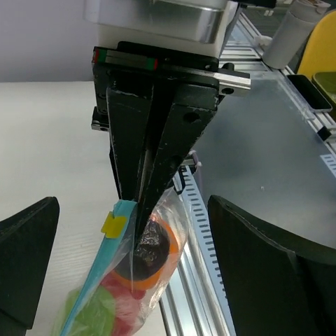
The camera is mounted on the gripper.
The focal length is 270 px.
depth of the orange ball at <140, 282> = 20.7cm.
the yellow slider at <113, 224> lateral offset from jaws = Left by 1.1cm.
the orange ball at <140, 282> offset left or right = Right by 0.7cm.
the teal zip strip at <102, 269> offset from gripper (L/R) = Left by 1.8cm.
